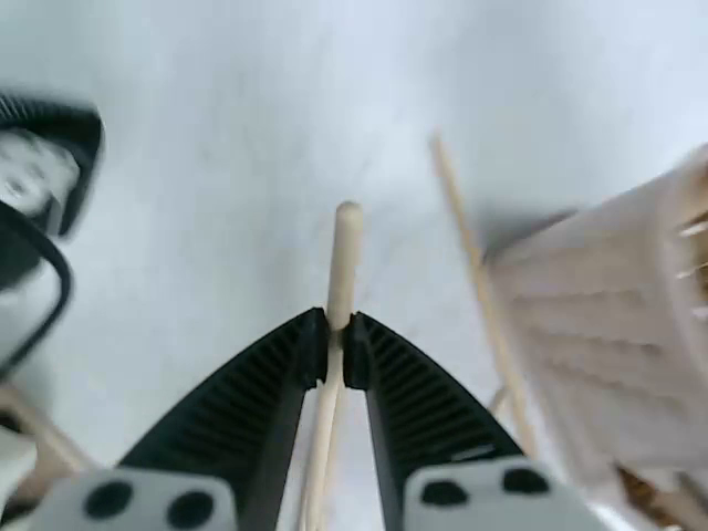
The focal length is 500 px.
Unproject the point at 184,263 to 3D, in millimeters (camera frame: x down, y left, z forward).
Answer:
(-1, 92, 256)

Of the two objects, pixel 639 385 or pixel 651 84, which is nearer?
pixel 639 385

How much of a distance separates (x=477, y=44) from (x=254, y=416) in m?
0.233

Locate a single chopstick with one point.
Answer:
(345, 237)

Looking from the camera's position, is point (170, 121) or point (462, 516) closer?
point (462, 516)

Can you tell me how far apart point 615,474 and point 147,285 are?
233 mm

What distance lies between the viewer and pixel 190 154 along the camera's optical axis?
0.850 feet

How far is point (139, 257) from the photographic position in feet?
0.841

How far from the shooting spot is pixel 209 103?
260mm

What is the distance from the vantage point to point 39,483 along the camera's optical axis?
241 mm

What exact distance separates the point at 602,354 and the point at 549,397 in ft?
0.277

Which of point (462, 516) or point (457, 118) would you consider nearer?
point (462, 516)

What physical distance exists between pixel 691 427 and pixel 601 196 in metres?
0.150

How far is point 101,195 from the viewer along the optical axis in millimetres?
258

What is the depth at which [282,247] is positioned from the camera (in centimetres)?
25.6

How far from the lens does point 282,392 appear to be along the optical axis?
4.05 inches

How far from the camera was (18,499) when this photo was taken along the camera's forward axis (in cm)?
23.9

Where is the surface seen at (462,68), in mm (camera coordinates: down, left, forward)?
(-103, -51, 260)
